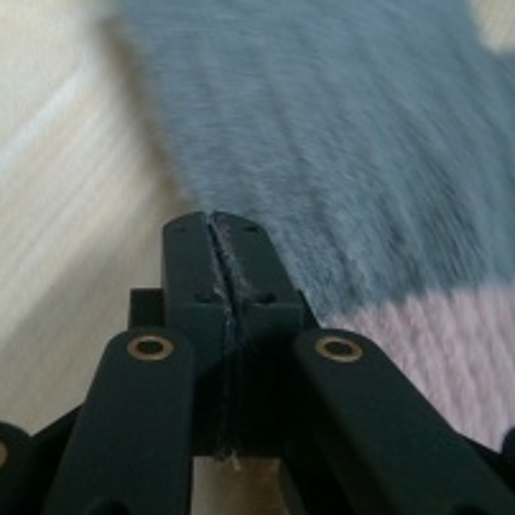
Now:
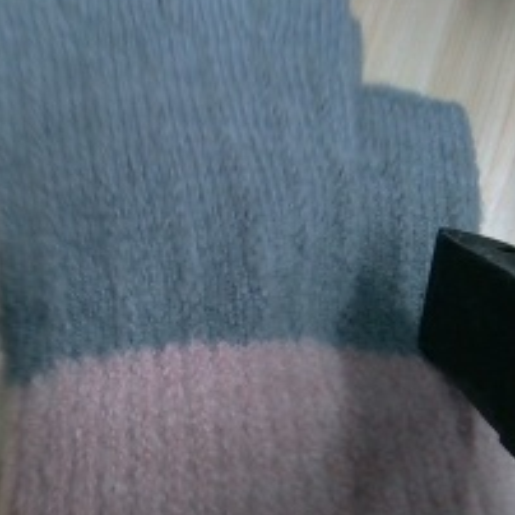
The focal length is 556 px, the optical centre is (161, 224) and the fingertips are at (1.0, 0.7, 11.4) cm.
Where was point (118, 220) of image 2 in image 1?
[331, 193]
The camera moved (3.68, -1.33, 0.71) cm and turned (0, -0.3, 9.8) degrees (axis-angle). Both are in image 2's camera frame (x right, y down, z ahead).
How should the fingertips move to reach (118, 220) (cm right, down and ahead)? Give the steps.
Same point in image 1: (331, 193)
Lens distortion: small
With the camera's turn undone = (331, 193) rotated by (0, 0.3, -9.8) degrees = (326, 164)
Shift in x = 326 - 118 = 208 px
Pixels from centre = 326 - 161 = 165 px
Depth = (focal length · move right - pixels from centre · move ahead) / shift = (556 · 3.68 - 165 · 0.71) / 208 = (2046.08 - 117.15) / 208 = 1928.93 / 208 = 9.3 cm
Right of the camera = (x - centre x) · depth / focal length = (118 - 161) · 9.3 / 556 = -0.7 cm
Down from the camera = (y - centre y) · depth / focal length = (220 - 224) · 9.3 / 556 = -0.1 cm
From the fingertips = (right, down, depth) - fingertips = (-0.7, -0.1, 9.3) - (1.0, 0.7, 11.4) = (-1.7, -0.8, -2.1) cm
Between the fingers? maybe
